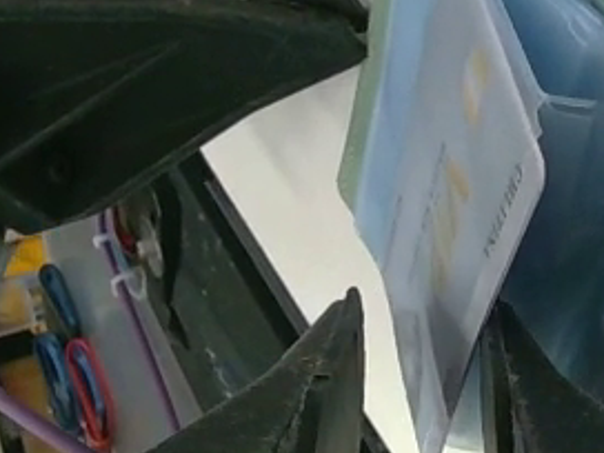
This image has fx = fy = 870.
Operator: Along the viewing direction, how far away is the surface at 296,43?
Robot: around 0.182 metres
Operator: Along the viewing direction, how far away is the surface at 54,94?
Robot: around 0.189 metres
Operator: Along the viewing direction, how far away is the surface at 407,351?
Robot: around 0.174 metres
